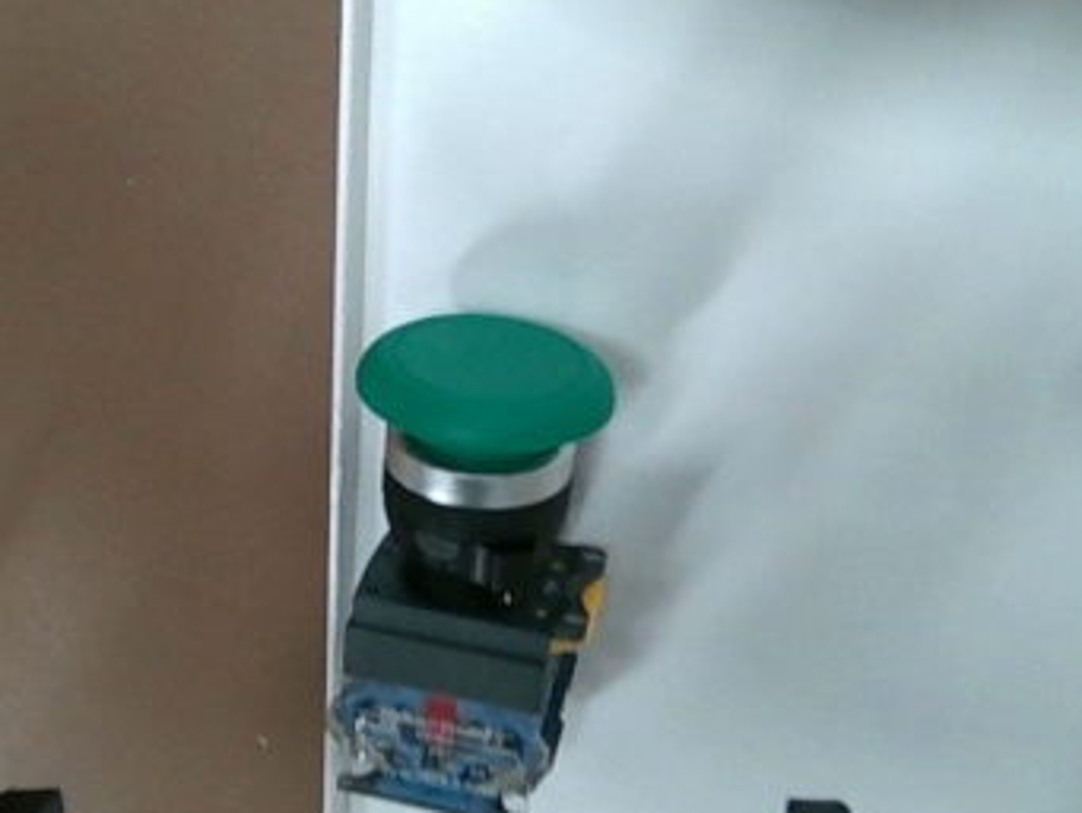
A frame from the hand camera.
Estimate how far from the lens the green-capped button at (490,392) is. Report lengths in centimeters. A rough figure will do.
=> 18
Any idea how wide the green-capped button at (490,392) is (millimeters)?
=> 38
